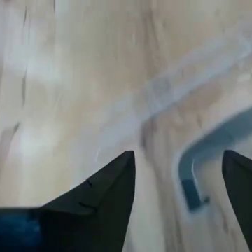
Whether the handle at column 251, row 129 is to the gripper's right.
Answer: yep
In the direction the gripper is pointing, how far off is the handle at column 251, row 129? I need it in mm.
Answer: approx. 42 mm
